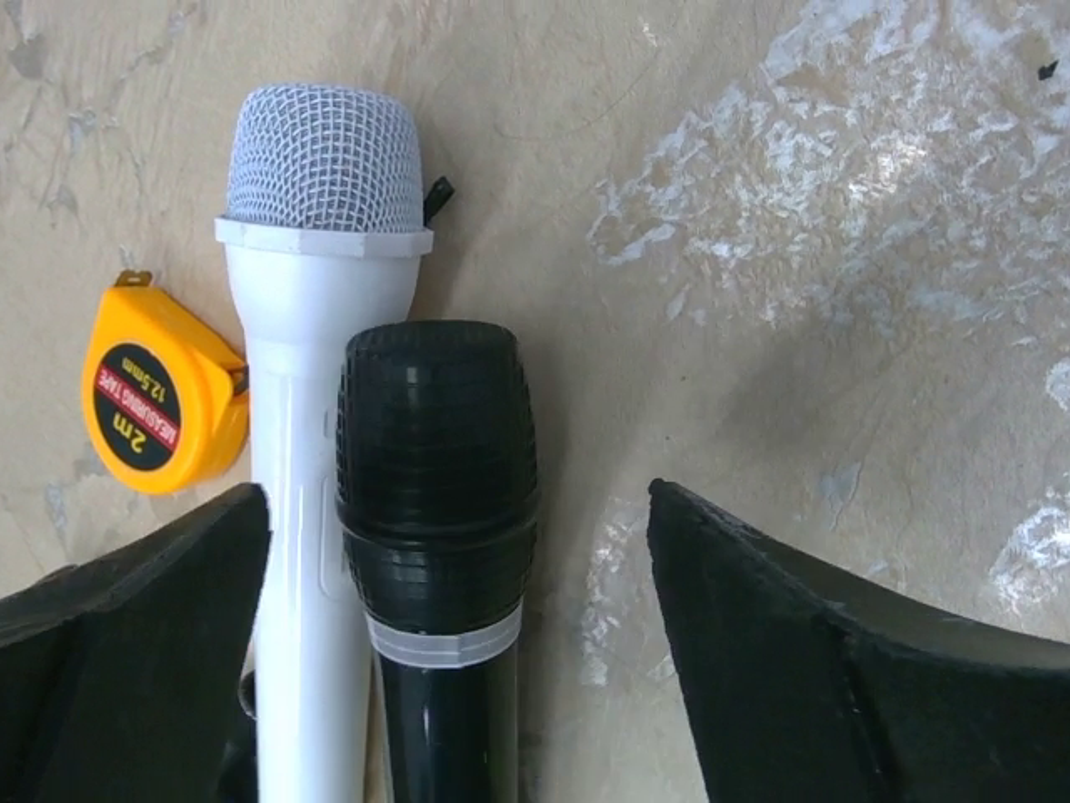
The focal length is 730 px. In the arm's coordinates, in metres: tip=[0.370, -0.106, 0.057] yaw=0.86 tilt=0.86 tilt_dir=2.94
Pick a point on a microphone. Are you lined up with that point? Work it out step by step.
Microphone: at (435, 405)
Spot straight below the gripper: (452, 540)
Offset right in the picture ≈ -0.001 m
Offset up in the picture ≈ 0.028 m
Picture right, in the arm's axes = (cos(yaw), sin(yaw)) = (cos(0.86), sin(0.86)) = (0.652, 0.758)
Picture up, in the arm's axes = (-sin(yaw), cos(yaw)) = (-0.758, 0.652)
Move = offset right × picture right + offset up × picture up = -0.001 × (0.652, 0.758) + 0.028 × (-0.758, 0.652) = (-0.022, 0.017) m
New position = tip + move = (0.370, -0.106) + (-0.022, 0.017) = (0.348, -0.089) m
Length of the move = √((-0.022)² + 0.017²) = 0.028 m
Lined up (within 0.02 m)? 0.028 ≥ 0.02, so no
